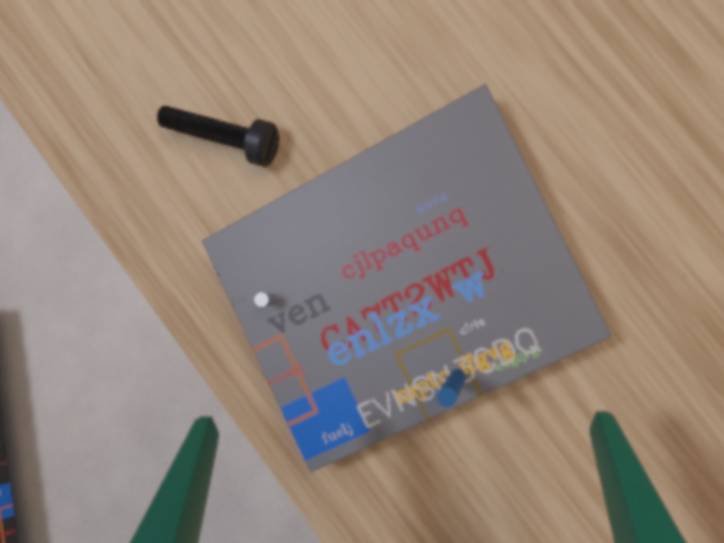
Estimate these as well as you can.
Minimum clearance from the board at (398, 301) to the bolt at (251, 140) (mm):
14 mm
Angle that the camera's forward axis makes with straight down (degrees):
14°
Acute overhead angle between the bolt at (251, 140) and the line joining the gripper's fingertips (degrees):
17°
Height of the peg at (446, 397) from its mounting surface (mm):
35 mm
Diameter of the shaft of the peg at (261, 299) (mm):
4 mm
